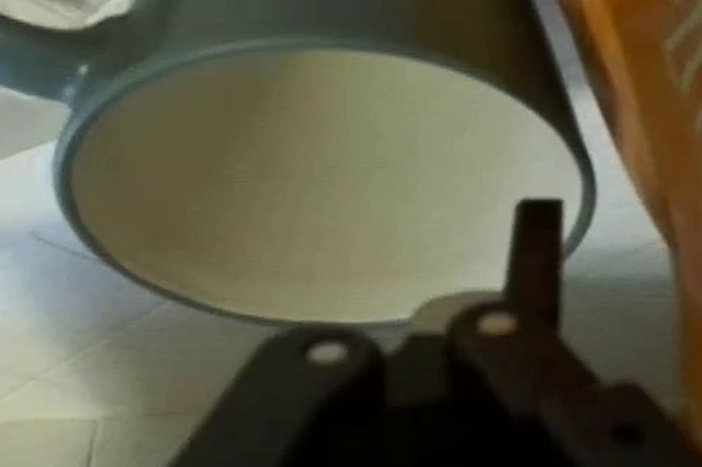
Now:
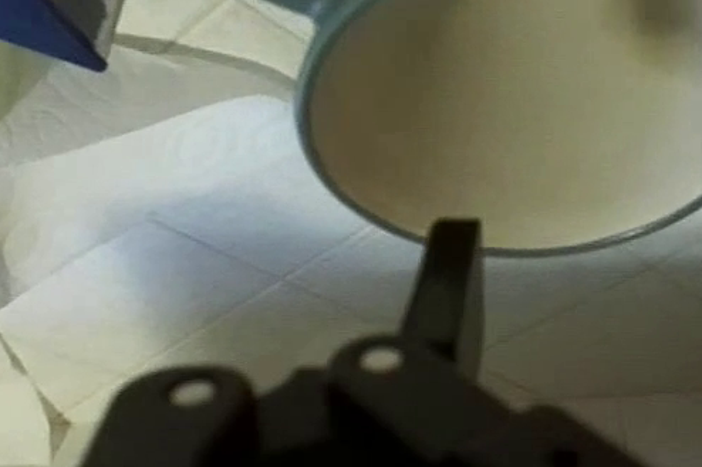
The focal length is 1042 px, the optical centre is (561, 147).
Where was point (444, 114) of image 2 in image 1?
[271, 174]
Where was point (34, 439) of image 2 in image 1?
out of view
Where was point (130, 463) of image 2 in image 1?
on the gripper
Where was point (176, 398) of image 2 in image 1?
on the gripper
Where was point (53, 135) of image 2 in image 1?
out of view
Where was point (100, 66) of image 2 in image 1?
out of view
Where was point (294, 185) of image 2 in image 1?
hidden
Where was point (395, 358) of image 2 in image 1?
on the gripper
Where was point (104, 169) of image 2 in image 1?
out of view
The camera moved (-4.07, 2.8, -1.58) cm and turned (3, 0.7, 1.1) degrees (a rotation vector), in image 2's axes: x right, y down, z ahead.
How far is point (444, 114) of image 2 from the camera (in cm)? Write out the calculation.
Same point in image 1: (271, 174)
Lens distortion: small
Corrected for the turn = (271, 174) rotated by (-3, -0.7, -1.1) degrees = (257, 235)
Parallax in x = 257 − 444 = -187 px
Pixels from centre = 257 − 561 = -304 px
Depth = (focal length × move right − pixels from centre × move ahead) / parallax = (1042 × (-4.07) − (-304) × (-1.58)) / (-187) = (-4240.94 − 480.32) / (-187) = -4721.26 / (-187) = 25.2 cm
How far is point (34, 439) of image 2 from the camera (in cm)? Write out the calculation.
Same point in image 1: out of view, so can't triangulate
Depth ≈ 48.1 cm
